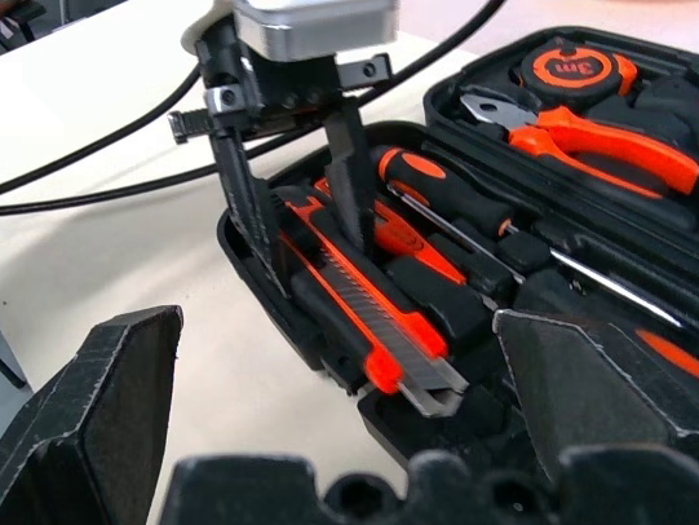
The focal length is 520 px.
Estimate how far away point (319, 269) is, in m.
0.229
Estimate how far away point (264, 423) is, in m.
0.221
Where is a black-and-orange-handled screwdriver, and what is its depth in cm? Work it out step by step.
Position in the image: (407, 171)
Opposite edges: (429, 208), (451, 171)
Size in the image = sqrt((451 - 429)^2 + (208 - 171)^2) = 43 px
Actual size: about 2.2 cm
Distance = focal length * actual size / size in the image = 520 * 2.2 / 43 = 26.6 cm
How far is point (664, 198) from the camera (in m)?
0.232
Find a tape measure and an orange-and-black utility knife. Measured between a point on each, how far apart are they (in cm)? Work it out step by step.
Tape measure: at (571, 74), depth: about 30.3 cm
Orange-and-black utility knife: at (339, 285), depth: about 22.2 cm
Difference across the image: about 19.1 cm
Depth difference = 30.3 - 22.2 = 8.1 cm
Total distance = sqrt(difference across the image^2 + depth difference^2) = sqrt(19.1^2 + 8.1^2) = 20.7 cm
